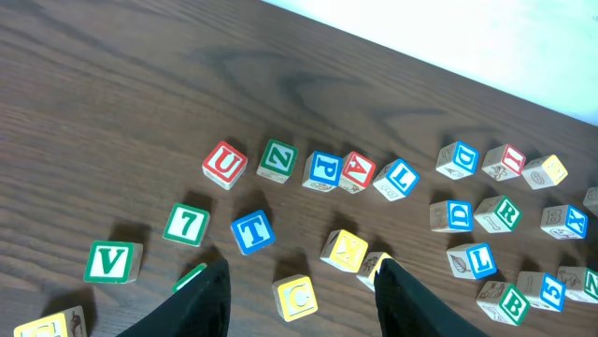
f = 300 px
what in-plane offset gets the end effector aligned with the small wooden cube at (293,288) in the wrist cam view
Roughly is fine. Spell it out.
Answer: One centimetre to the left and thirteen centimetres down.
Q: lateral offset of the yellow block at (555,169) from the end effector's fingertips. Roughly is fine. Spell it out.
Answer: Thirty-two centimetres to the right.
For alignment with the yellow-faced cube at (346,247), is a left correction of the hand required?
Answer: No.
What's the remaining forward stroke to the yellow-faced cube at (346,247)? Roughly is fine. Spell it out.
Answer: Fifteen centimetres.
